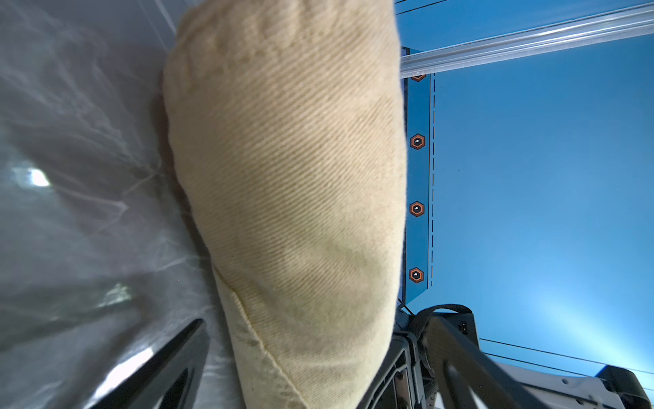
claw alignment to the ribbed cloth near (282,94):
0.4 inches left and 3.3 inches up.
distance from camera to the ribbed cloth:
2.2 inches.
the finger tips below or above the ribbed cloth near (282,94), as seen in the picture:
Below.
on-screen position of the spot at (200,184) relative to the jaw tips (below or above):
Above.
